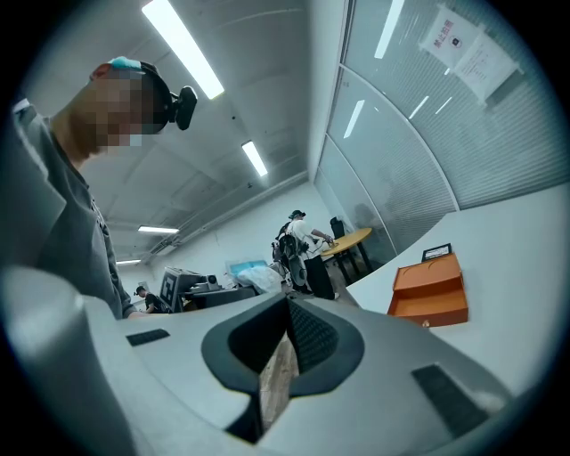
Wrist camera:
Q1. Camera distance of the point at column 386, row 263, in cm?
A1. I'd say 195.7 centimetres.

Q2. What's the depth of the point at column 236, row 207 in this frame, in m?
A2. Its depth is about 3.958 metres.

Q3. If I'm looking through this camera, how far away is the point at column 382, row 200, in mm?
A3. Somewhere near 1469 millimetres.

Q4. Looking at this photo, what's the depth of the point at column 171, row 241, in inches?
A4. Maybe 159.0 inches.

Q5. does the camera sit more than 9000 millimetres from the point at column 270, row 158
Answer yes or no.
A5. no

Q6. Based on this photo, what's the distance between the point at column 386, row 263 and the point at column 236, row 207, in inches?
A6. 157.4 inches or so.

